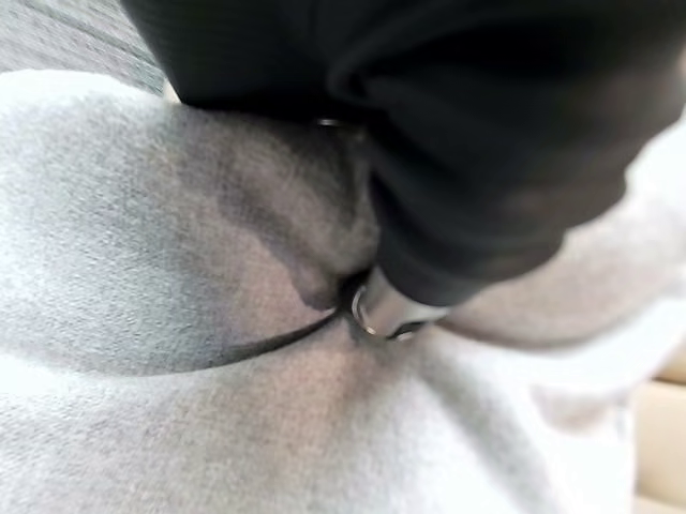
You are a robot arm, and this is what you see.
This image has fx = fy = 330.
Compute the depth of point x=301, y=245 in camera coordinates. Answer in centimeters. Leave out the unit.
7.8
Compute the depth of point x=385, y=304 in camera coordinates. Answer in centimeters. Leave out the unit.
7.7
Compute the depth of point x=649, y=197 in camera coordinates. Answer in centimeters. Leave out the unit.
9.6
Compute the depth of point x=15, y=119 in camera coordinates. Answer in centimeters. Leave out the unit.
7.1
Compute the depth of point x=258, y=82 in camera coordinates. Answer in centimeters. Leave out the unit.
6.6
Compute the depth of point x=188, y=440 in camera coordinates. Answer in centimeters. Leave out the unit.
7.6
